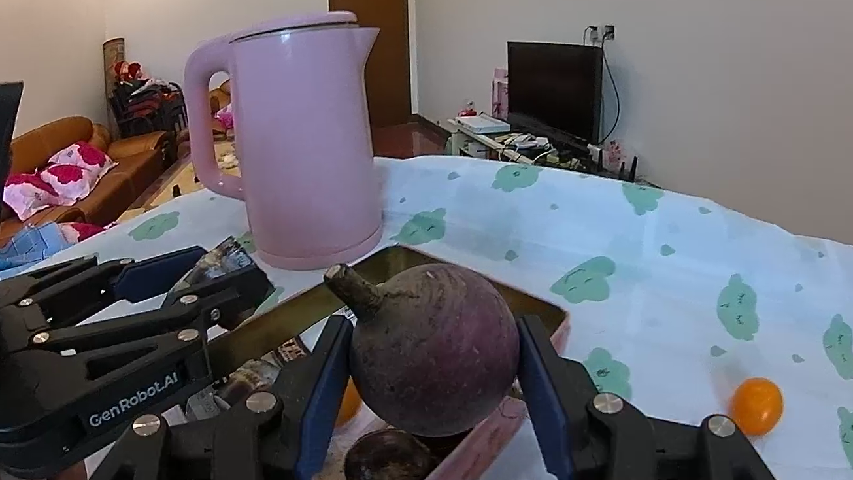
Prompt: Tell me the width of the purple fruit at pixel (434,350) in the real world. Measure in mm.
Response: 45 mm

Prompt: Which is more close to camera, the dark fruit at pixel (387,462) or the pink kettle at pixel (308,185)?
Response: the dark fruit

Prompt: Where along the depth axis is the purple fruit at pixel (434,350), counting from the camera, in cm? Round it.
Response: 9 cm

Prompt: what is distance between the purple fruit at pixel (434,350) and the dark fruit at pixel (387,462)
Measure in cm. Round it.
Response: 10 cm

